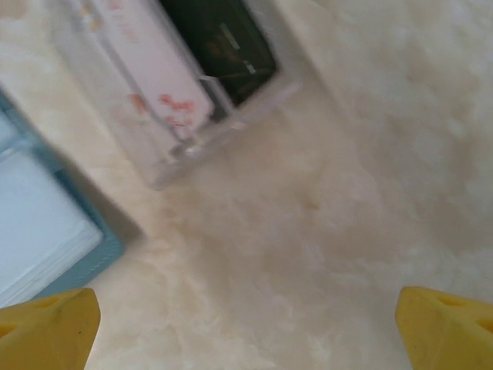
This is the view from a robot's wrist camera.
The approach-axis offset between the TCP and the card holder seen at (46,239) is 2.7 inches.
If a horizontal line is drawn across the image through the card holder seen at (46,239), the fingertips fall below it.
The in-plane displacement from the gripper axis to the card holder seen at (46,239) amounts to 4.4 inches left and 1.0 inches down.
